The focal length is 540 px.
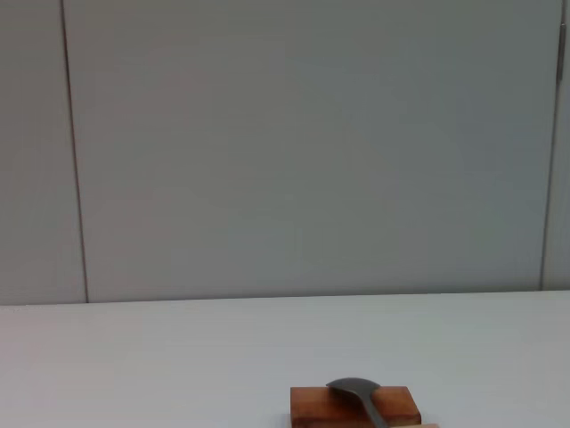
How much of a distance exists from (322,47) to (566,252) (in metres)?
0.28

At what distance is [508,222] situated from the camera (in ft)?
1.54

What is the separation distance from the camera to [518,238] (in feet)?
1.55

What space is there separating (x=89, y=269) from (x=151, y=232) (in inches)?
2.48

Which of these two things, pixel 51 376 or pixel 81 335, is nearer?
pixel 51 376

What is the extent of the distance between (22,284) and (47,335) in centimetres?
8.4

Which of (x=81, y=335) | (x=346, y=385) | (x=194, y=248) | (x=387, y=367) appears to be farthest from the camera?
(x=194, y=248)

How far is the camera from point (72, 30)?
42.3 centimetres

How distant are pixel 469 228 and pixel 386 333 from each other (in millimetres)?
138

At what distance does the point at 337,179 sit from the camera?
45.7 cm

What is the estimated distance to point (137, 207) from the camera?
1.498 ft

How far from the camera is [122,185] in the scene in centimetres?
45.2

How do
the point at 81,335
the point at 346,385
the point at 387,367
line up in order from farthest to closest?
the point at 81,335 → the point at 387,367 → the point at 346,385

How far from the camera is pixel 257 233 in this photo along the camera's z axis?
18.31 inches

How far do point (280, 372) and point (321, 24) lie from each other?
0.875 ft

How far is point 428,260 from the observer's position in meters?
0.47

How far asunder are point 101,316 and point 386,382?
9.51 inches

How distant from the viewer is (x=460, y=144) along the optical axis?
1.489 feet

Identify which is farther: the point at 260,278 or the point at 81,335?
the point at 260,278

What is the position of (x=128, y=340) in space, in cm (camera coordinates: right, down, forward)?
(-10.8, 8.9, 39.1)

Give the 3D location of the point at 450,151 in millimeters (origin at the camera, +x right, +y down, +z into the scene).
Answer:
(143, -54, 455)

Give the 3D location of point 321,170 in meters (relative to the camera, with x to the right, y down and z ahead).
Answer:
(0.036, -0.038, 0.455)
